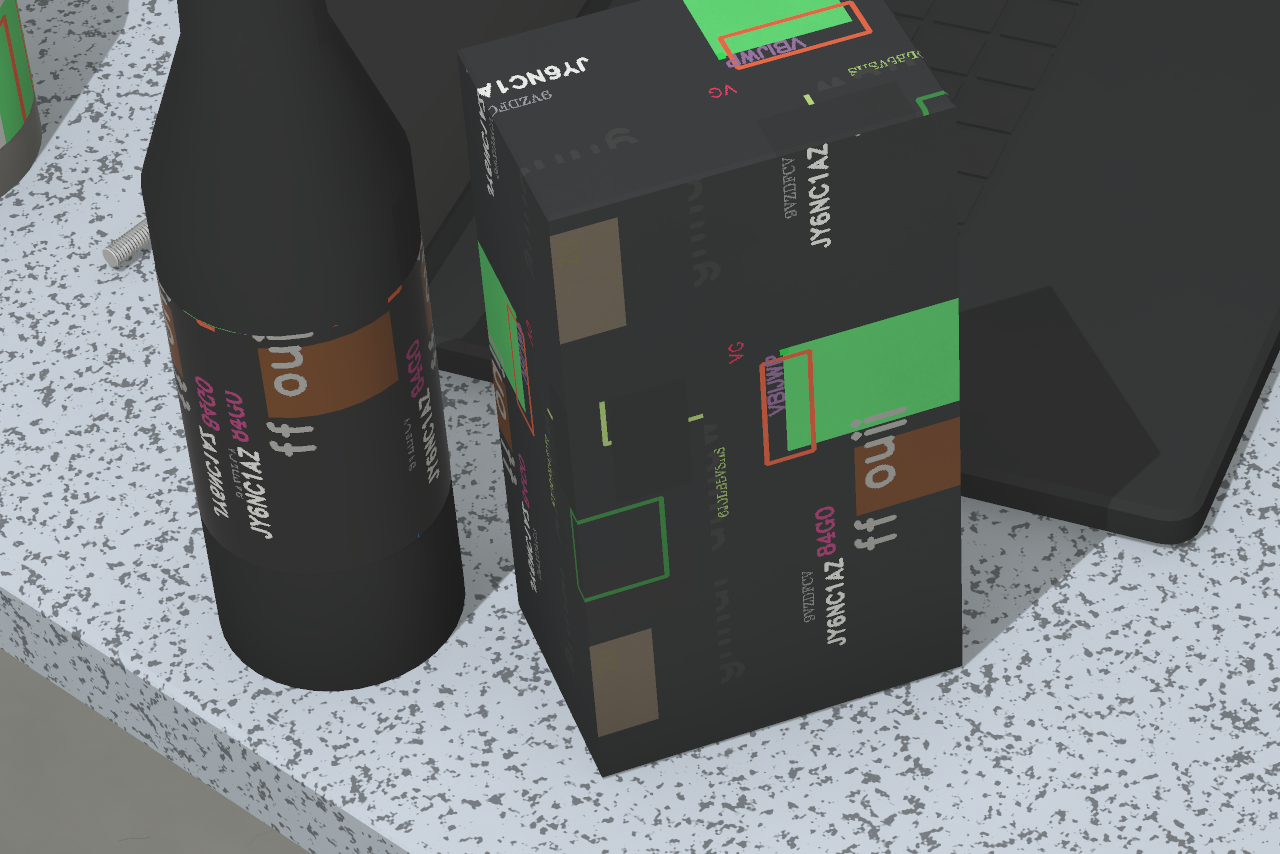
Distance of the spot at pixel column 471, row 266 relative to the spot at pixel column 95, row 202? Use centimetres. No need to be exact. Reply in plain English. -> The vector from the spot at pixel column 95, row 202 to the spot at pixel column 471, row 266 has a length of 11 cm.
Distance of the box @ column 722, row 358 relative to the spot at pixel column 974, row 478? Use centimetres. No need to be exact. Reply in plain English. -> The vector from the spot at pixel column 974, row 478 to the box @ column 722, row 358 has a length of 14 cm.
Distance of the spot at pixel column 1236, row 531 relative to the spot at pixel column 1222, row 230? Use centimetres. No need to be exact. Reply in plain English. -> The vector from the spot at pixel column 1222, row 230 to the spot at pixel column 1236, row 531 has a length of 10 cm.
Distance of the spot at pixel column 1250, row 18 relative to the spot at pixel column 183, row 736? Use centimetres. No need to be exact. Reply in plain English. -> The vector from the spot at pixel column 183, row 736 to the spot at pixel column 1250, row 18 has a length of 36 cm.
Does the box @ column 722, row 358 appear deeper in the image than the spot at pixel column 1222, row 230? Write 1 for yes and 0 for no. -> 0
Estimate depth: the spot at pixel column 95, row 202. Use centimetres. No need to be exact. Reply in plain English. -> The spot at pixel column 95, row 202 is at a depth of 118 cm.
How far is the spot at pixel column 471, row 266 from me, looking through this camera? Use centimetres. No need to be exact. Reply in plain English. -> The spot at pixel column 471, row 266 is at a depth of 113 cm.
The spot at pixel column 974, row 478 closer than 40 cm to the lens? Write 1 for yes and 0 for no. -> 0
